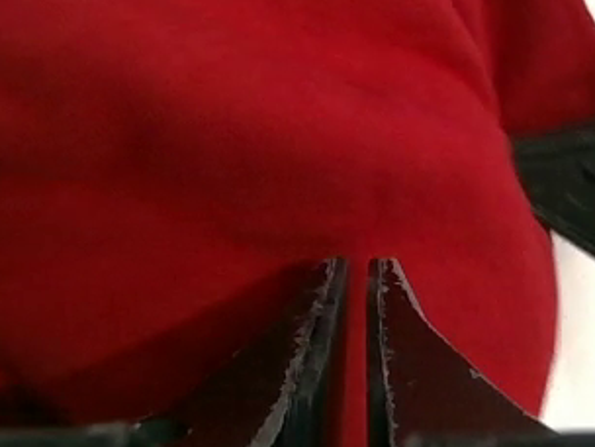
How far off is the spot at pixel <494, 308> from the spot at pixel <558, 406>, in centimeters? Approx. 16.0 centimeters
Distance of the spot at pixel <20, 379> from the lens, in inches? Approx. 4.8 inches
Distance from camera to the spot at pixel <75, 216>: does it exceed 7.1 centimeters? Yes
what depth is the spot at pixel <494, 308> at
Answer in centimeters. Approx. 18.9 centimeters
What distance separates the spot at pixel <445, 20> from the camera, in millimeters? Approx. 178 millimeters
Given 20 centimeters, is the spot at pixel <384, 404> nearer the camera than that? Yes
